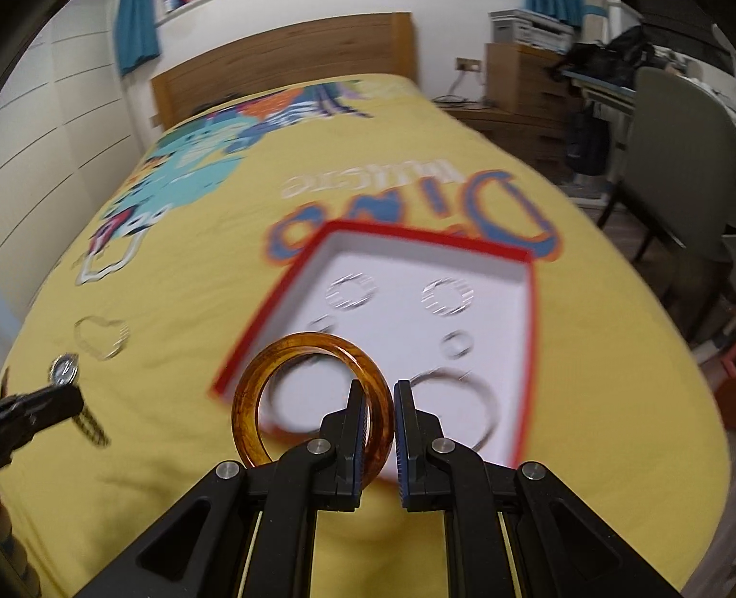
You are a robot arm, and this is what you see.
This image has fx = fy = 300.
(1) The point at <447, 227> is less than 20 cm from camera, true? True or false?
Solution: false
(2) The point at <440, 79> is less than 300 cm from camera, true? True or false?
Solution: true
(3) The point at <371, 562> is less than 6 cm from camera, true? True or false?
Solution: false
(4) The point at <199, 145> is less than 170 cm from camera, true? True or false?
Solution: true
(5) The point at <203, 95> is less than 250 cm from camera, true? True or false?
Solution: true
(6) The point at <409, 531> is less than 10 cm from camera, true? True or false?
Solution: false
